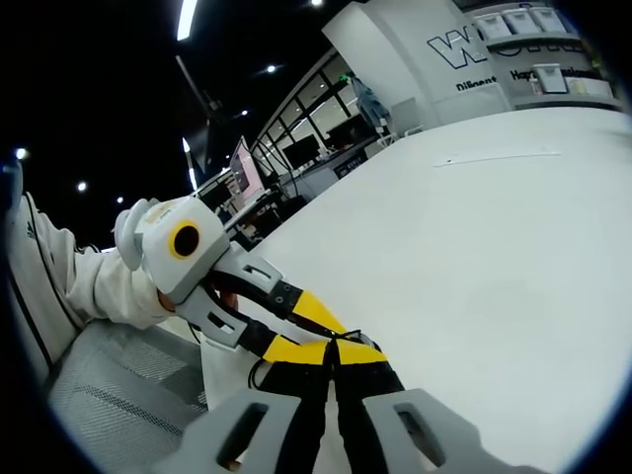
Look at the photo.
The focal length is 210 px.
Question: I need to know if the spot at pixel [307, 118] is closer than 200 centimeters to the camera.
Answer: No

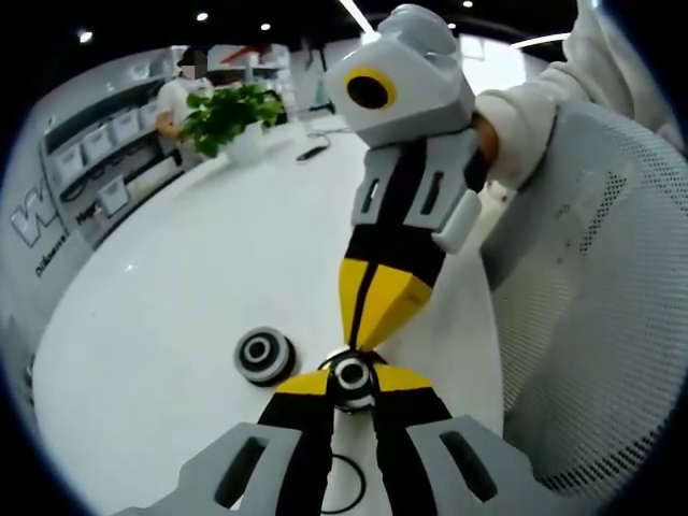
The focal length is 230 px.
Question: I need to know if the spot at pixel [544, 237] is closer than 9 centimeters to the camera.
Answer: No

